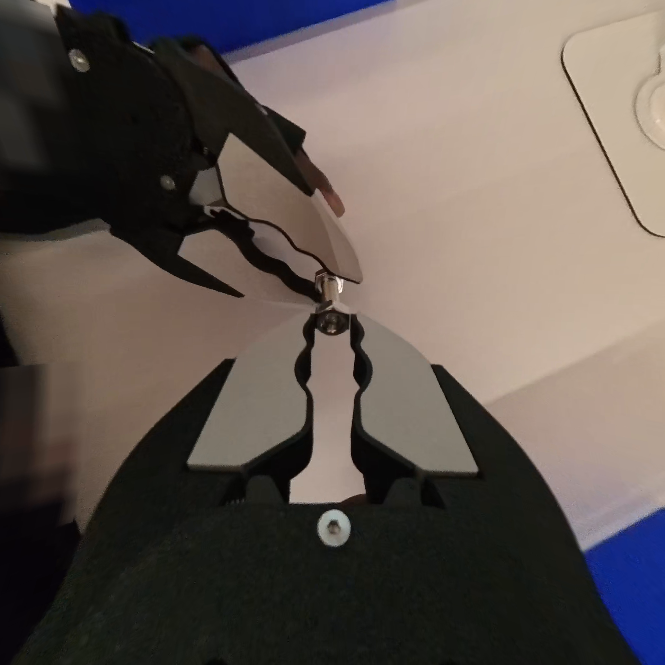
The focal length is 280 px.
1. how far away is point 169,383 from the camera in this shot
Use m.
approximately 0.228 m
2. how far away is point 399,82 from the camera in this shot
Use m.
approximately 0.268 m
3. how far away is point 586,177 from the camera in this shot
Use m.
approximately 0.270 m
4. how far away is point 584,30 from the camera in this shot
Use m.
approximately 0.283 m
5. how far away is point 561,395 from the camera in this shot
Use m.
approximately 0.247 m
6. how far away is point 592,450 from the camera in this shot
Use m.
approximately 0.243 m
